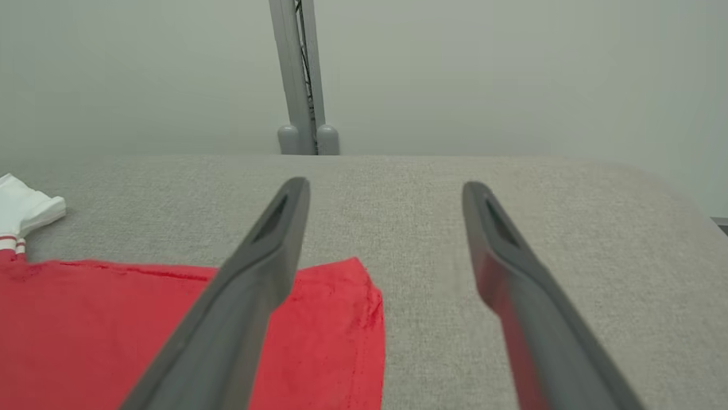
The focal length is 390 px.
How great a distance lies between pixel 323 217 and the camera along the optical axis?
0.326 metres

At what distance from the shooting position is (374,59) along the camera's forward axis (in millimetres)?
592

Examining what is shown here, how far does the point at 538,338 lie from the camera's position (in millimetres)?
67

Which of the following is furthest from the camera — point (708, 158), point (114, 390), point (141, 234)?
point (708, 158)

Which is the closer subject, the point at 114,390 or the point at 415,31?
the point at 114,390

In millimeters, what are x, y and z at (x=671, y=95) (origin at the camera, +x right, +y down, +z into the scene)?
(497, -175, 577)

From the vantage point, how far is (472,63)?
22.79 inches

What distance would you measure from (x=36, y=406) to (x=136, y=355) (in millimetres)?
52

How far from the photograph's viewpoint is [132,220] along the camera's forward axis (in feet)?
1.089

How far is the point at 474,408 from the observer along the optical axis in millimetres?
211

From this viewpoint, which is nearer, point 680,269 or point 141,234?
point 680,269

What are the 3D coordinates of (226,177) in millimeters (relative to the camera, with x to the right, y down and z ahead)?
(-133, -27, 383)

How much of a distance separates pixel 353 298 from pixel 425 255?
6.5cm

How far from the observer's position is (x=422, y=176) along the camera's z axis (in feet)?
1.225

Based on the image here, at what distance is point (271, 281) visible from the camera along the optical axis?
81 mm

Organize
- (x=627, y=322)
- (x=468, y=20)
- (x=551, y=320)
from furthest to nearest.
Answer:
(x=468, y=20) > (x=627, y=322) > (x=551, y=320)

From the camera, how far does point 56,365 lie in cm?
23.4

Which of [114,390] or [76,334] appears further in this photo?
[76,334]

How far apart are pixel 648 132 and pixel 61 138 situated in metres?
1.072

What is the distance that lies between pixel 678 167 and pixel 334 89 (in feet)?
2.095

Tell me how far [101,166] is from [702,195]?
973mm

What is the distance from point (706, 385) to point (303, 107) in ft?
1.996

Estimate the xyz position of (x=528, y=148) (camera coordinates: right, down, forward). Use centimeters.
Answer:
(29.5, -10.1, 67.2)
